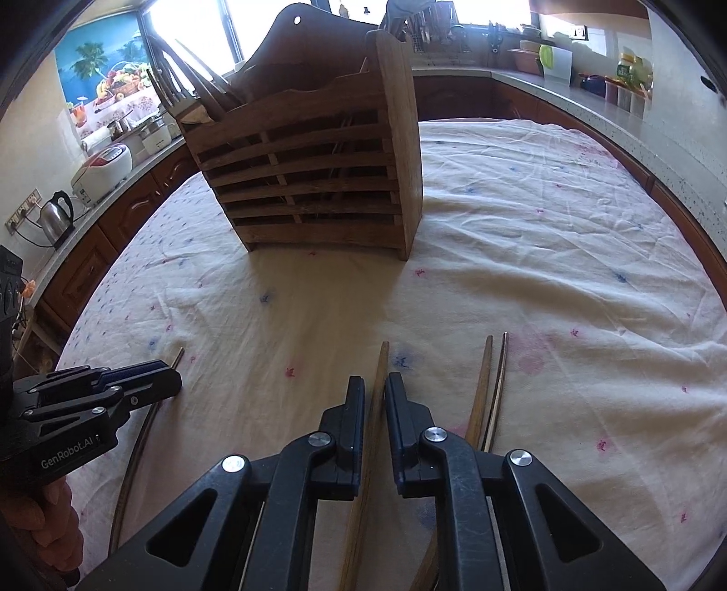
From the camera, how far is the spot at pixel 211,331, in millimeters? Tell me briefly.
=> Measured from the camera, the spot at pixel 211,331 is 168 millimeters away.
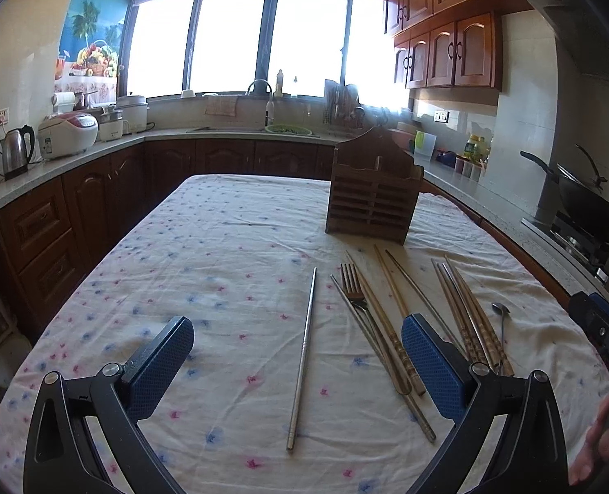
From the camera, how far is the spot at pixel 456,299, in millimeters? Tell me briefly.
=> Measured from the camera, the spot at pixel 456,299 is 290 millimeters away.
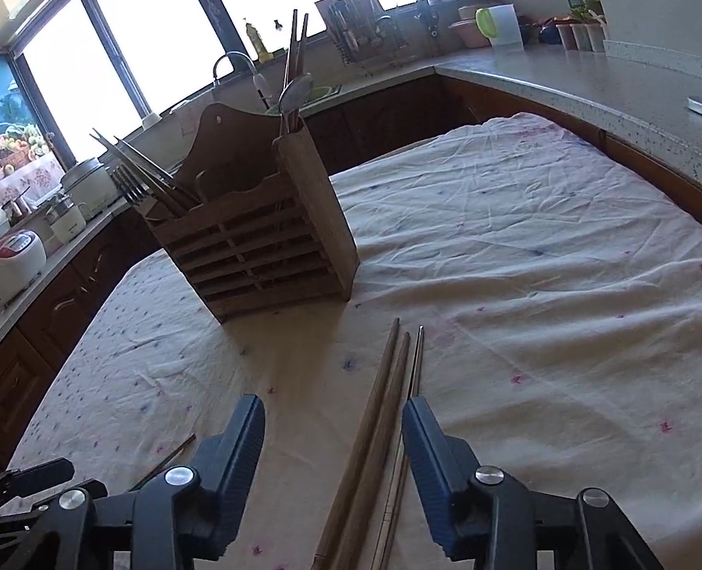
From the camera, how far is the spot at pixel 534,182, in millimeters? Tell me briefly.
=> Measured from the camera, the spot at pixel 534,182 is 346 millimeters away.
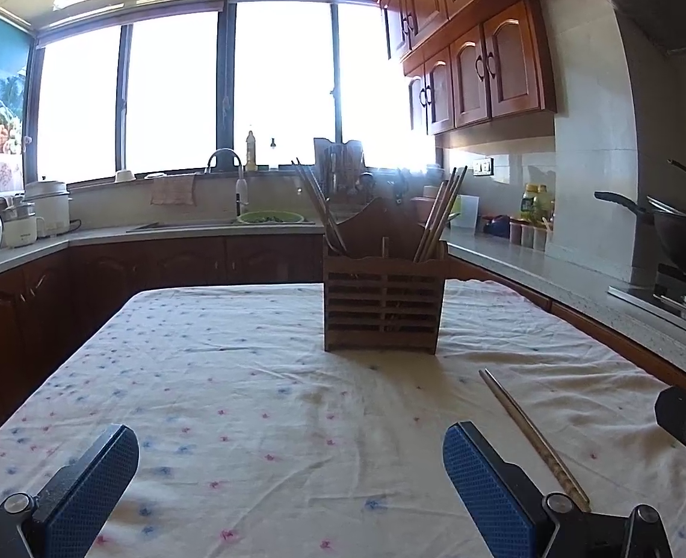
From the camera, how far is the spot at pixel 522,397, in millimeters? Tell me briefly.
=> Measured from the camera, the spot at pixel 522,397 is 343 millimeters away.
